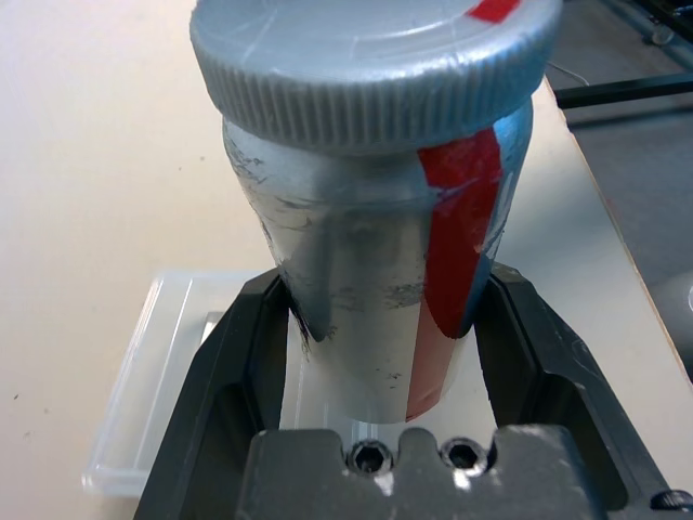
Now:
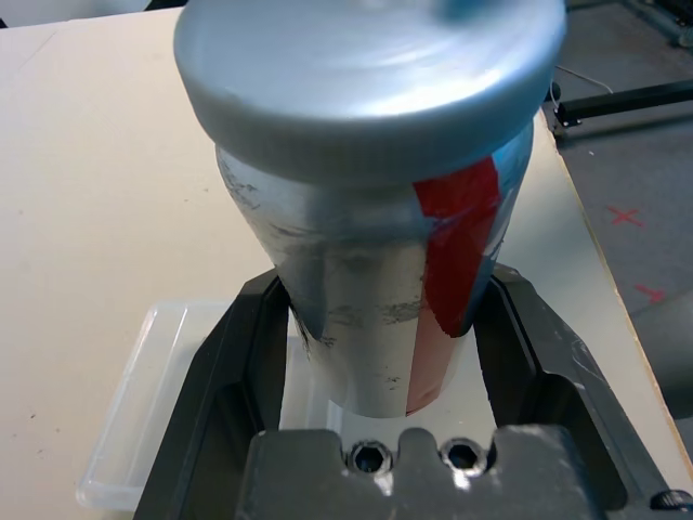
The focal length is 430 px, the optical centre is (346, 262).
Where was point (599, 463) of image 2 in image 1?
on the gripper
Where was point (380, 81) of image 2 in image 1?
moved
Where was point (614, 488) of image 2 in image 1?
on the gripper
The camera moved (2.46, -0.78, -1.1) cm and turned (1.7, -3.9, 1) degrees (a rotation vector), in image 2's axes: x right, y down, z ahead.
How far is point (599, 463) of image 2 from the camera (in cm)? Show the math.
Same point in image 1: it moves with the camera, so can't triangulate
Estimated depth ≈ 6.9 cm
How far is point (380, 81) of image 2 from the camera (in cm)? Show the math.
Same point in image 1: it moved, so can't triangulate
Estimated depth ≈ 5.7 cm
